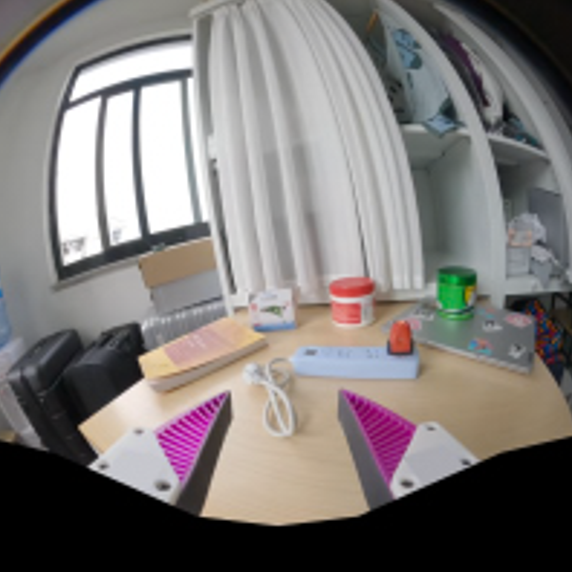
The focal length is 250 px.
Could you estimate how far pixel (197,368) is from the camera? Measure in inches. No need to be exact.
16 inches or so.
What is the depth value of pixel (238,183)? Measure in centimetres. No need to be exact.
Its depth is about 57 centimetres.
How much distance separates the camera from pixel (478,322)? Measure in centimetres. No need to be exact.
I'd estimate 37 centimetres.
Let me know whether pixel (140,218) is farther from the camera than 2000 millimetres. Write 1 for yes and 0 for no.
0
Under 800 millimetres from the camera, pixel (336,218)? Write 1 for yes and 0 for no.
1
